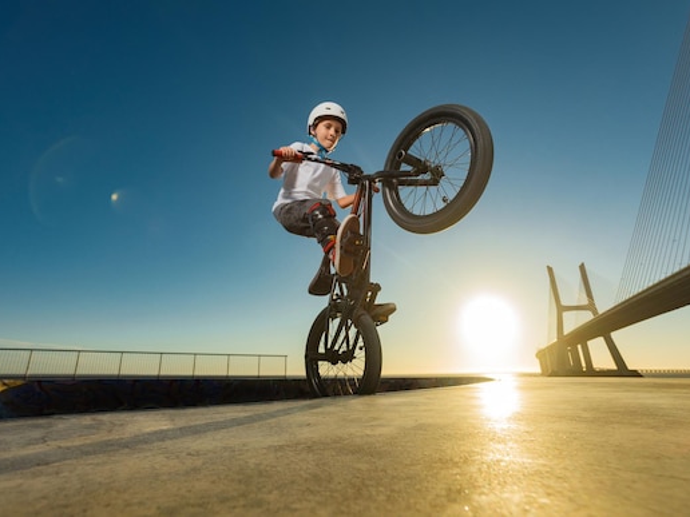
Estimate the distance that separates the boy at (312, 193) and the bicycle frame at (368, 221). 27 cm
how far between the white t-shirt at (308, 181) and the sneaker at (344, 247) 38 cm
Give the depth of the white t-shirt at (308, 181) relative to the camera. 203 cm
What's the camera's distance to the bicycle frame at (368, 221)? 201 cm
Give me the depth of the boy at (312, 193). 202 cm
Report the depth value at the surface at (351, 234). 185 cm
